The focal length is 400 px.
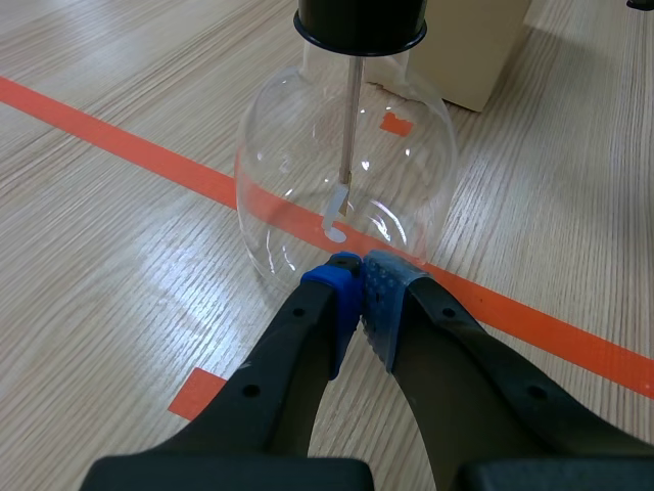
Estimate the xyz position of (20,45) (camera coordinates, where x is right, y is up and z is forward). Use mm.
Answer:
(-238, 160, 306)

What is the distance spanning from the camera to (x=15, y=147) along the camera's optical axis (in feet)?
0.79

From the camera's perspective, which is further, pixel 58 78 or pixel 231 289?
pixel 58 78

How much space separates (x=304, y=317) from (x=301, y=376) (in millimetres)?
16

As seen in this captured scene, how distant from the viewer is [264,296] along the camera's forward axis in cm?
19.4

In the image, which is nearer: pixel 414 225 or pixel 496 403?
pixel 496 403

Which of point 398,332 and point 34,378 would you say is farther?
point 34,378

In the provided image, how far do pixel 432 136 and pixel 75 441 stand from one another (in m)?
0.26

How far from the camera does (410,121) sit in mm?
282

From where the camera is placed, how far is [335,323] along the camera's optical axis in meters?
0.11

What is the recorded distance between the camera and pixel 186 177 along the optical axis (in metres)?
0.24

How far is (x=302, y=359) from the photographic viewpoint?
79mm

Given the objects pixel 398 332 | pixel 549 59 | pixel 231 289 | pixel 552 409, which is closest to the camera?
pixel 552 409

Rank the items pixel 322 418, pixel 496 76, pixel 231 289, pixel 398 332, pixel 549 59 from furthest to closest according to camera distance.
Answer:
1. pixel 549 59
2. pixel 496 76
3. pixel 231 289
4. pixel 322 418
5. pixel 398 332

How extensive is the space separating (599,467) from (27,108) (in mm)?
340

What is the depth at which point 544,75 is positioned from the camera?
0.33 meters

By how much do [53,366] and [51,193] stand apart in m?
0.10

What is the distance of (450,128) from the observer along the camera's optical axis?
0.898ft

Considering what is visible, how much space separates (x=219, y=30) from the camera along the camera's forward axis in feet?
1.11

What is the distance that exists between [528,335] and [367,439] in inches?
3.66

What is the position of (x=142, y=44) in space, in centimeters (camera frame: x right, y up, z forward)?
(-15.0, 16.7, 31.7)

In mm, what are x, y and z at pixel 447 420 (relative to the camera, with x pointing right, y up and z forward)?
(25, -36, 86)
